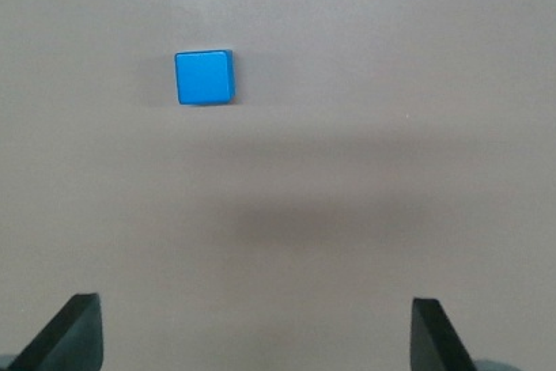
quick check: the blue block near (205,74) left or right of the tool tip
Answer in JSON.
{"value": "left"}
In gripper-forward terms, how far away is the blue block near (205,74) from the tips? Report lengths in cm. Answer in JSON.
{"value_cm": 35.1}
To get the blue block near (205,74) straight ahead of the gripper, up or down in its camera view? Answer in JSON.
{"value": "up"}
